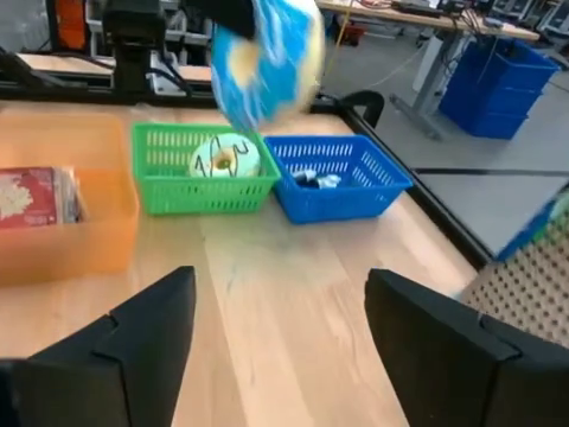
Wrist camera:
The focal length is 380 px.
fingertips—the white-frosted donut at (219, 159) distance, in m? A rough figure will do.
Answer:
The white-frosted donut at (219, 159) sits 0.34 m from the gripper's fingertips.
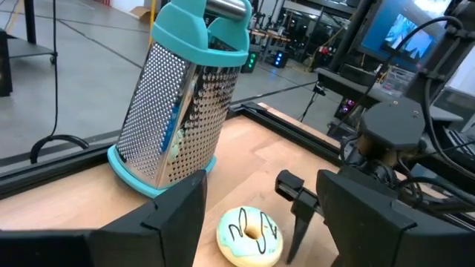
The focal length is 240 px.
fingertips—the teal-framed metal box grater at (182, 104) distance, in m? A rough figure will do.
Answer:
The teal-framed metal box grater at (182, 104) sits 0.17 m from the gripper's fingertips.
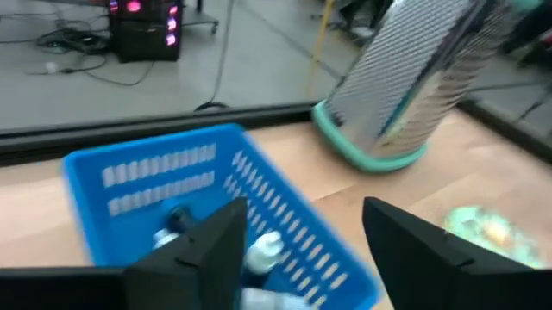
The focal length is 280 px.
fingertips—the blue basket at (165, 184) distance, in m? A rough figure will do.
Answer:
The blue basket at (165, 184) sits 0.13 m from the gripper's fingertips.
